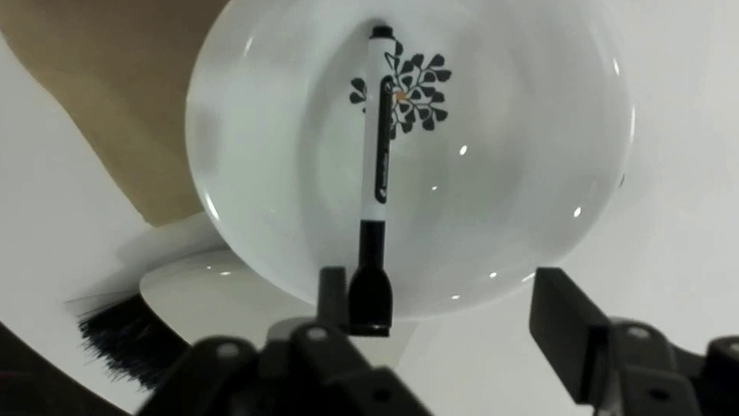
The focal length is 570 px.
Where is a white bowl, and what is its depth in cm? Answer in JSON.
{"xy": [504, 177], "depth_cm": 23.7}
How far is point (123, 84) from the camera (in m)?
0.23
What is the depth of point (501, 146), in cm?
23.5
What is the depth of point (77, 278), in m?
0.31
